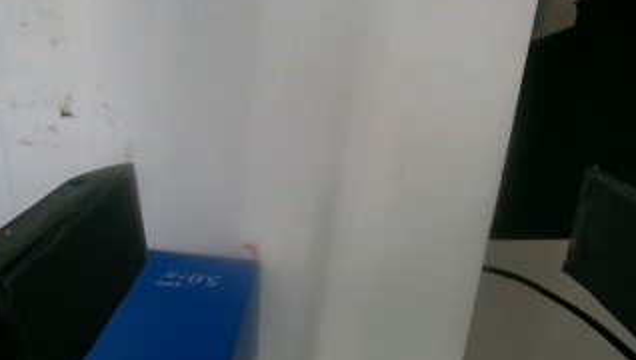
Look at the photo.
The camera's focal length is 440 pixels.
Does the camera see the point at (329,323) at a greater distance than the point at (551,85)? Answer: No.
Does the camera see the point at (415,223) at a greater distance than the point at (595,85)? Answer: No.
Along the viewing direction, how far away is the point at (471,51)? Answer: Approximately 0.234 m.
